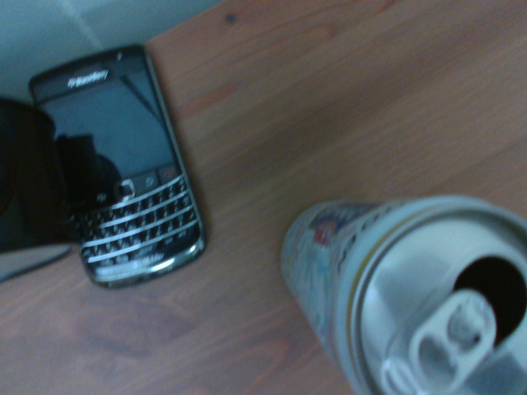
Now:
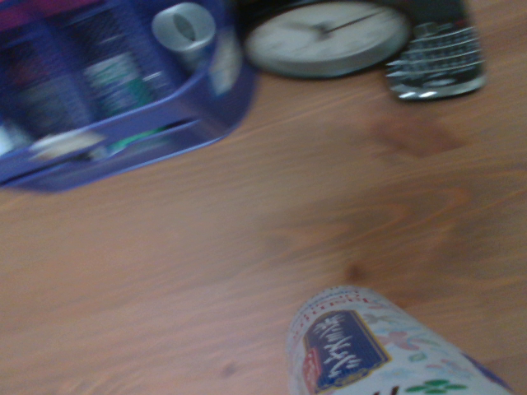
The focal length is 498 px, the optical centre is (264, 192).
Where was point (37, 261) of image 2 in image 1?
out of view
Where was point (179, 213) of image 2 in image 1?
out of view
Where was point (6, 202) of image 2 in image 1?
out of view
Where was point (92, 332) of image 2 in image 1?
out of view
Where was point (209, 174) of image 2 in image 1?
out of view
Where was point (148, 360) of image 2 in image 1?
out of view
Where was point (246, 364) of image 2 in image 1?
out of view
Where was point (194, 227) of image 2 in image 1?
out of view
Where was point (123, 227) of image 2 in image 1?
out of view
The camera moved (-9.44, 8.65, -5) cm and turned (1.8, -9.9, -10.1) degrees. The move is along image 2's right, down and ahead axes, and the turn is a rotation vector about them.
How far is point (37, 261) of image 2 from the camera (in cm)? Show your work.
Match in image 1: out of view, so can't triangulate
Estimated depth ≈ 39.4 cm
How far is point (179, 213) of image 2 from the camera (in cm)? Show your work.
Match in image 1: out of view, so can't triangulate
Estimated depth ≈ 38.1 cm
